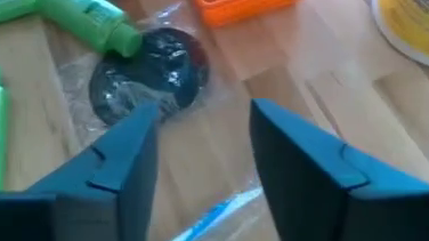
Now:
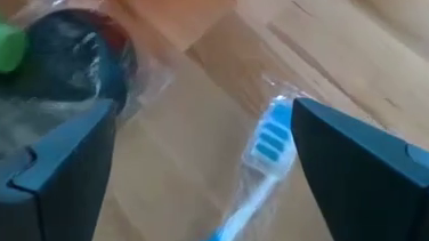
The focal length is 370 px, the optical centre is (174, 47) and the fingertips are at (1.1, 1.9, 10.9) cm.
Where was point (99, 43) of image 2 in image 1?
[187, 58]
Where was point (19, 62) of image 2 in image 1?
[134, 53]
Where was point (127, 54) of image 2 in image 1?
[203, 70]
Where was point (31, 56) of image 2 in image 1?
[141, 51]
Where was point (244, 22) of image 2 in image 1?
[290, 75]
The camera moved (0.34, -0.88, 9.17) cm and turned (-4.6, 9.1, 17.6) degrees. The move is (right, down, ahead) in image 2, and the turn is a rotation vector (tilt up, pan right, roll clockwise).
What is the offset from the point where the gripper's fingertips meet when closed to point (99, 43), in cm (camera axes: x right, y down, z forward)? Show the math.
In image 1: (187, 58)
Lens distortion: small
With the camera's turn undone = (187, 58) rotated by (4.6, -9.1, -17.6) degrees = (127, 33)
Parallax in x = 127 − 99 = 28 px
Pixels from centre = 127 − 174 = -47 px
Depth = (focal length × move right − pixels from centre × move ahead) ÷ parallax = (370 × 0.34 − (-47) × 9.17) ÷ 28 = (125.8 − (-430.99)) ÷ 28 = 556.79 ÷ 28 = 19.9 cm
Right of the camera = (x − centre x) × depth ÷ focal length = (99 − 174) × 19.9 ÷ 370 = -4.0 cm
Down from the camera = (y − centre y) × depth ÷ focal length = (43 − 47) × 19.9 ÷ 370 = -0.2 cm
Offset = (right, down, depth) − fingertips = (-4.0, -0.2, 19.9) − (1.1, 1.9, 10.9) = (-5.1, -2.1, 9.0) cm
If I closed now, would that point be between the fingertips? no
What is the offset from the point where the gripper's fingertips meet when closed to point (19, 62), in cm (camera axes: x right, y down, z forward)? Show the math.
In image 1: (134, 53)
Lens distortion: small
With the camera's turn undone = (134, 53) rotated by (4.6, -9.1, -17.6) degrees = (73, 45)
Parallax in x = 73 − 19 = 54 px
Pixels from centre = 73 − 174 = -101 px
Depth = (focal length × move right − pixels from centre × move ahead) ÷ parallax = (370 × 0.34 − (-101) × 9.17) ÷ 54 = (125.8 − (-926.17)) ÷ 54 = 1051.97 ÷ 54 = 19.5 cm
Right of the camera = (x − centre x) × depth ÷ focal length = (19 − 174) × 19.5 ÷ 370 = -8.2 cm
Down from the camera = (y − centre y) × depth ÷ focal length = (62 − 47) × 19.5 ÷ 370 = 0.8 cm
Offset = (right, down, depth) − fingertips = (-8.2, 0.8, 19.5) − (1.1, 1.9, 10.9) = (-9.3, -1.1, 8.6) cm
If I closed now, would that point be between the fingertips? no
